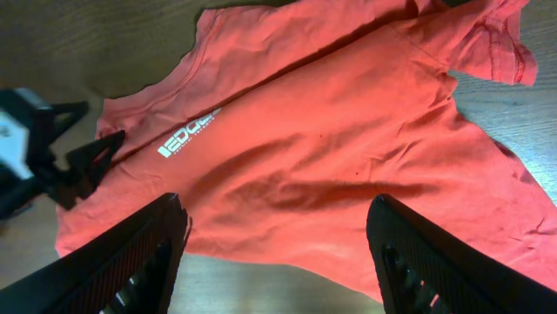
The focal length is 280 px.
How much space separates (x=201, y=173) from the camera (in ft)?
1.196

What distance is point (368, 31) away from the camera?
286 mm

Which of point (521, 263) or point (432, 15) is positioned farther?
point (521, 263)

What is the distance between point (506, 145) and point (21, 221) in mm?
715

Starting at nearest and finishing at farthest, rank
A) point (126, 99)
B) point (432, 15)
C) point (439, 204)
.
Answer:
point (432, 15) → point (439, 204) → point (126, 99)

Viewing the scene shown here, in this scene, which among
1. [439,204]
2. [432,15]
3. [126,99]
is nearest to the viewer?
[432,15]

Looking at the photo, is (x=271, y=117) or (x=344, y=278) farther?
(x=344, y=278)

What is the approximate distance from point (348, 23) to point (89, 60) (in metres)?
0.325

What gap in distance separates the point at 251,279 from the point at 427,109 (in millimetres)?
324

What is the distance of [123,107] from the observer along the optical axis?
371 mm

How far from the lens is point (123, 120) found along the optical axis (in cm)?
37.0

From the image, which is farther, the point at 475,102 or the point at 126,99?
the point at 126,99

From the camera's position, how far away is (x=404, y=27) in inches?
10.68

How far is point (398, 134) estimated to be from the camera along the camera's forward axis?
30.6 centimetres

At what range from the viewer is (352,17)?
28.5 cm

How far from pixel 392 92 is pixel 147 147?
294 millimetres

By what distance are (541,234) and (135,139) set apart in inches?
19.18

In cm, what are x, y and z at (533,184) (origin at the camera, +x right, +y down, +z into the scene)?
(26.8, 3.0, 29.1)

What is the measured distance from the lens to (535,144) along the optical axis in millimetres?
283

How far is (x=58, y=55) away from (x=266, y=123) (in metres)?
0.296

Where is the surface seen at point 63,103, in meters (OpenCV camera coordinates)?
(-0.298, -0.073, 0.391)

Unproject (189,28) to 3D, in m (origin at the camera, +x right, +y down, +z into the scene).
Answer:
(-0.100, -0.146, 0.323)

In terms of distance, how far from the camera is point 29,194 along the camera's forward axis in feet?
0.881
